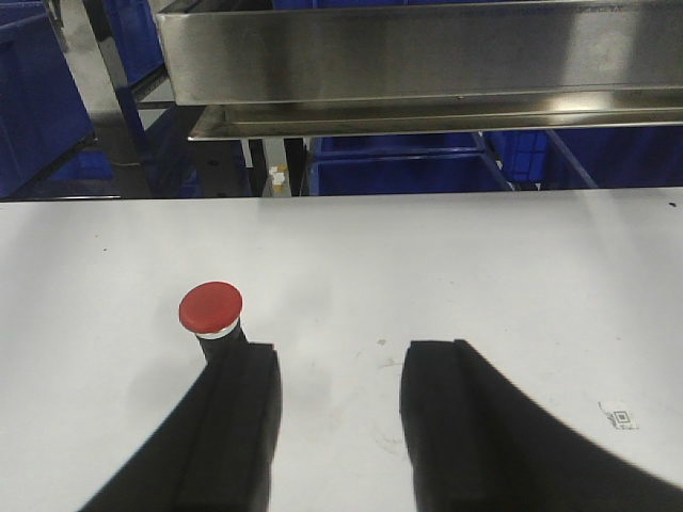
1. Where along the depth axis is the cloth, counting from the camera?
I'd need a view that shows the cloth, and this one doesn't.
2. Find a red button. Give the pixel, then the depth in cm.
(211,307), 33.0 centimeters
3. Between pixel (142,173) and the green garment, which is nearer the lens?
I'd need a view that shows the green garment, and this one doesn't.
